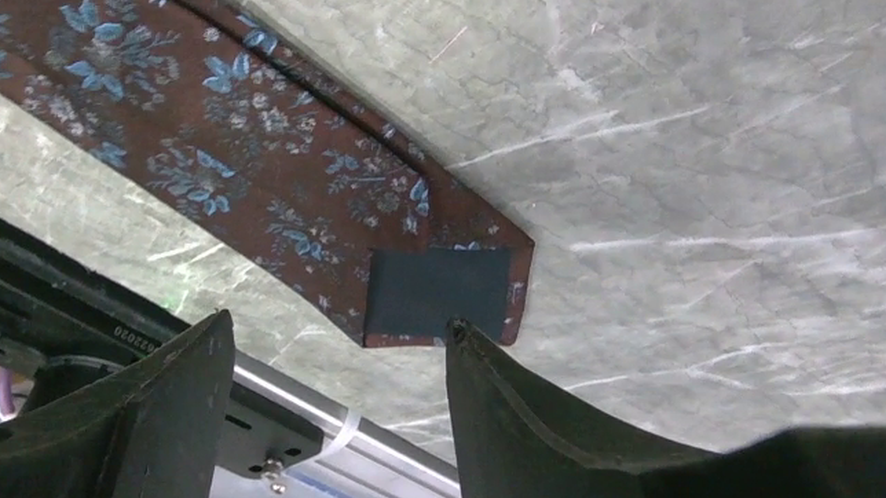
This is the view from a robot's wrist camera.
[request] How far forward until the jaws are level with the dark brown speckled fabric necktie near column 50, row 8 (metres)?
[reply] 0.050m or so.
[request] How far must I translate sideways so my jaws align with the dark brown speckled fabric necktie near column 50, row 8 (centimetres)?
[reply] Looks like 6.7cm to the left.
